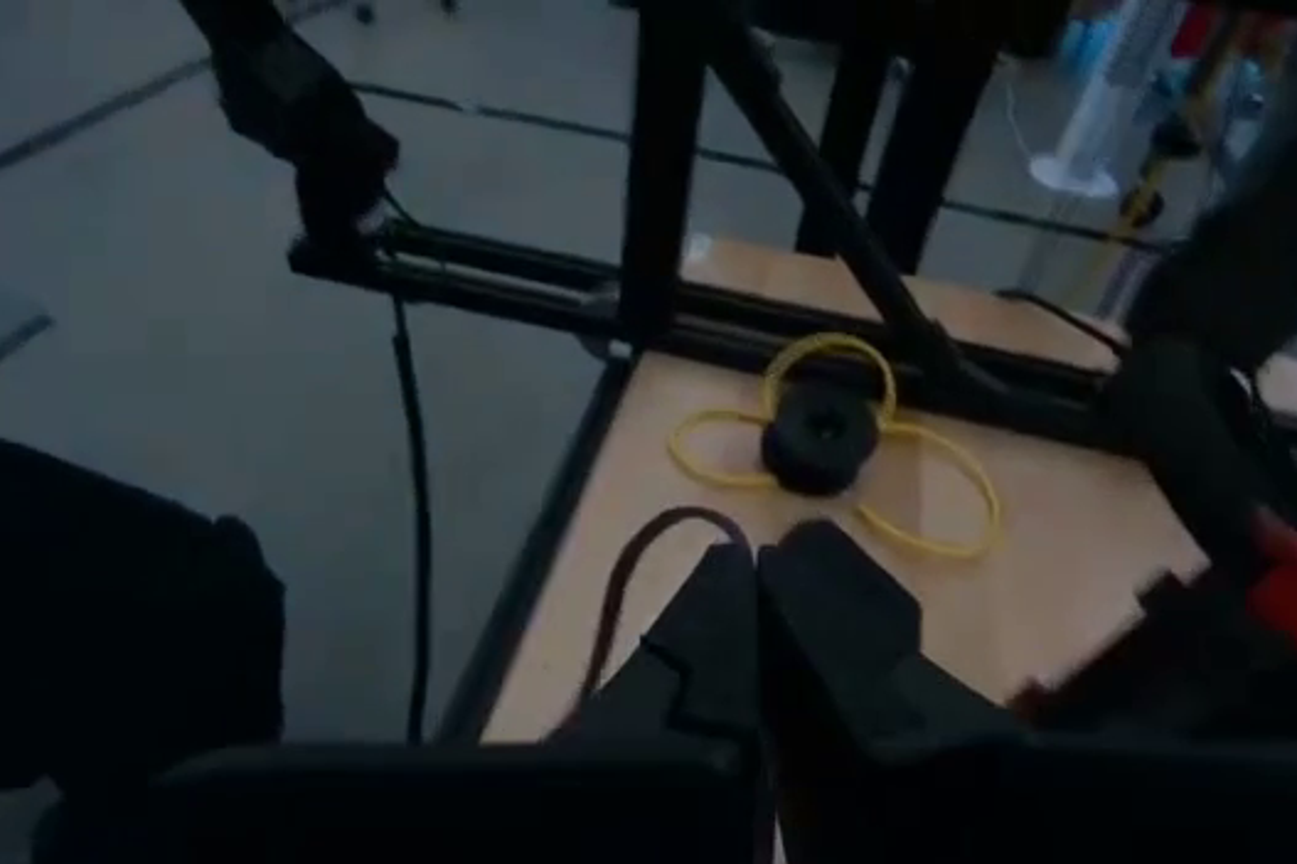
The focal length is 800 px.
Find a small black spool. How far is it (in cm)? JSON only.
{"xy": [820, 434], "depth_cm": 49.6}
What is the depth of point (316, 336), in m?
1.686
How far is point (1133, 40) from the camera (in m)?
2.441
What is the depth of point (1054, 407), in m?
0.552
